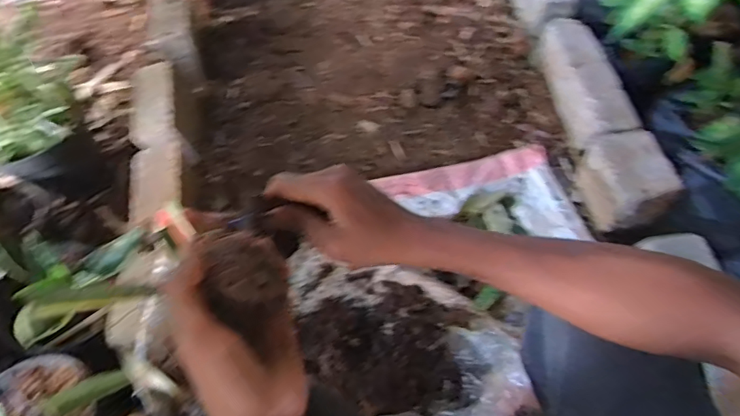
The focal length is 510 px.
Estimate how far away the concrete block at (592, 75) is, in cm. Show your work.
Opposite edges: (557, 18), (606, 133)
True span ~ 25.4 cm
Span in the image = sqrt((606 - 557)**2 + (133 - 18)**2) = 125 px
Depth = focal length * true span / span in the image = 510 * 25.4 / 125 = 103.6 cm
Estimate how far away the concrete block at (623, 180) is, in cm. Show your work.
Opposite edges: (582, 198), (671, 162)
True span ~ 17.0 cm
Span in the image = sqrt((671 - 582)**2 + (198 - 162)**2) = 96 px
Depth = focal length * true span / span in the image = 510 * 17.0 / 96 = 90.3 cm
